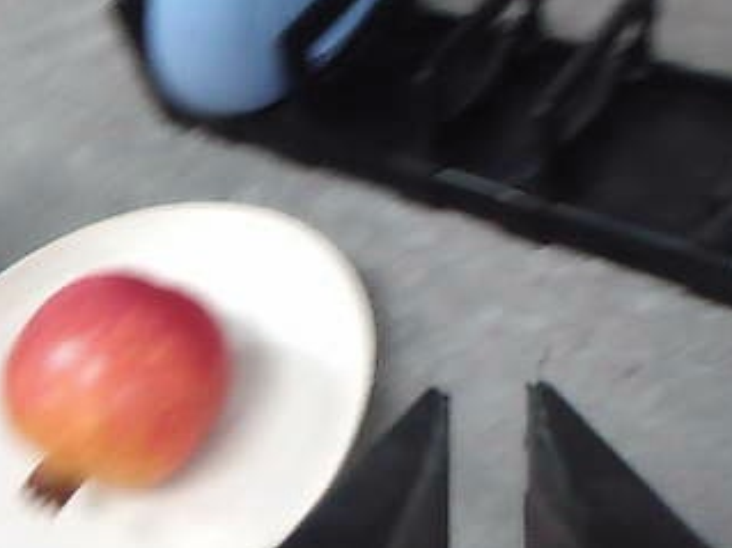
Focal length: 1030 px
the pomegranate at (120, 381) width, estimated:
80 millimeters
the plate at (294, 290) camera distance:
444 millimeters
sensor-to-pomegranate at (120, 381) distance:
363 millimeters
